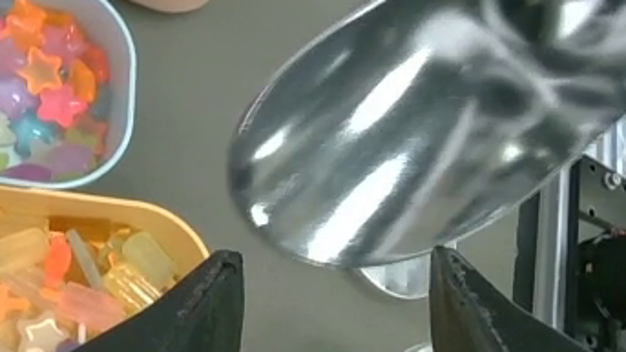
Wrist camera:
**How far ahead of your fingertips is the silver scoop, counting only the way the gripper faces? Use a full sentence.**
The forward offset of the silver scoop from the gripper's fingertips along the gripper's axis is 4.6 cm.

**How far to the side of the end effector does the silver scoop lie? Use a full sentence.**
The arm's lateral step to align the jaws with the silver scoop is 4.4 cm right.

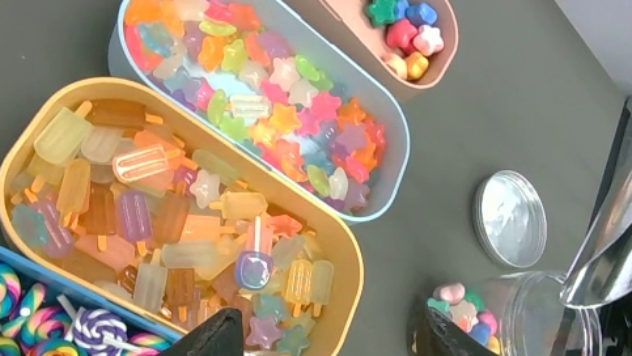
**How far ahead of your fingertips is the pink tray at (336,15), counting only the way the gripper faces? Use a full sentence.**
The forward offset of the pink tray at (336,15) from the gripper's fingertips along the gripper's axis is 25.3 cm.

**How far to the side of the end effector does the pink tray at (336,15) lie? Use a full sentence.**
The arm's lateral step to align the jaws with the pink tray at (336,15) is 0.4 cm right.

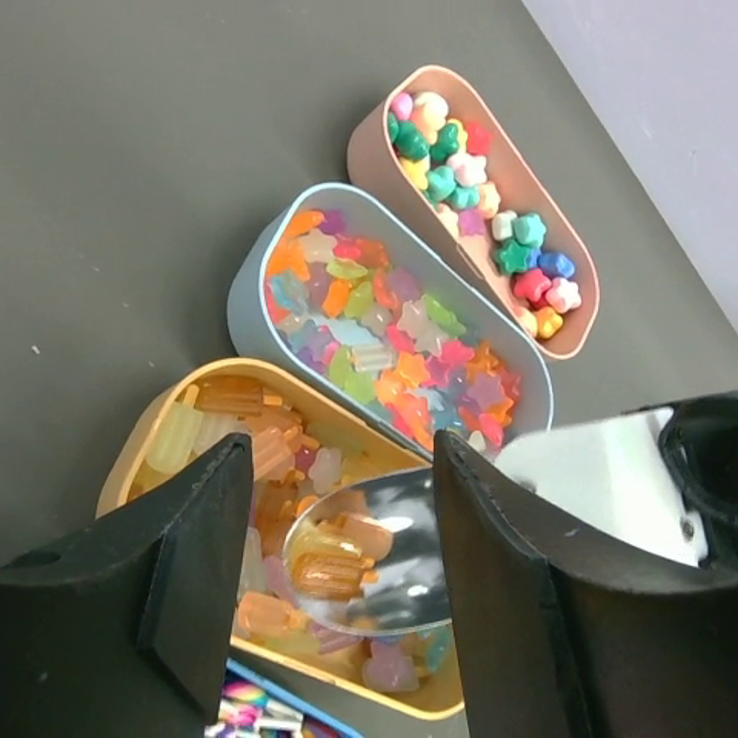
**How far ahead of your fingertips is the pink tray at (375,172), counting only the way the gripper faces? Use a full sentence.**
The forward offset of the pink tray at (375,172) from the gripper's fingertips along the gripper's axis is 21.1 cm.

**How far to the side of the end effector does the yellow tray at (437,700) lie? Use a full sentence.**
The arm's lateral step to align the jaws with the yellow tray at (437,700) is 4.5 cm right.

